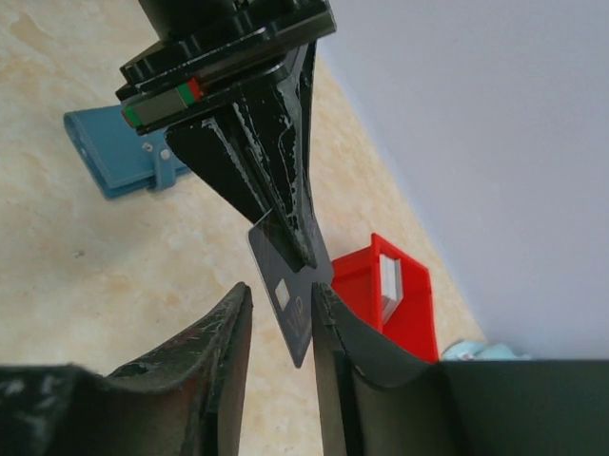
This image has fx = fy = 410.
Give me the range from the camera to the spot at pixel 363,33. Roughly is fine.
688mm.
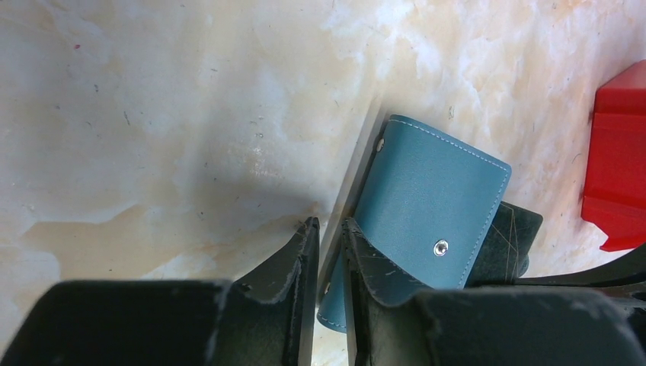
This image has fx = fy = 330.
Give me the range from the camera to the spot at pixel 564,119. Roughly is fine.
277mm.
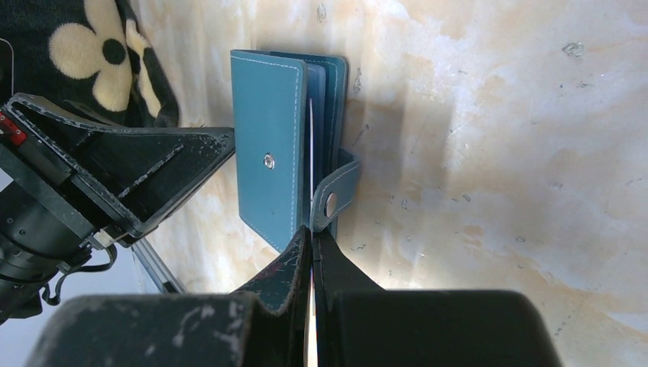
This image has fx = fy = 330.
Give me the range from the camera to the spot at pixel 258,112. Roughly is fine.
170mm.
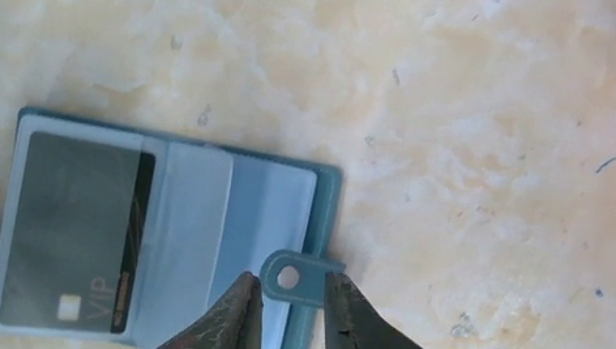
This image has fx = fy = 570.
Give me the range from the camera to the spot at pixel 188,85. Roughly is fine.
272mm.
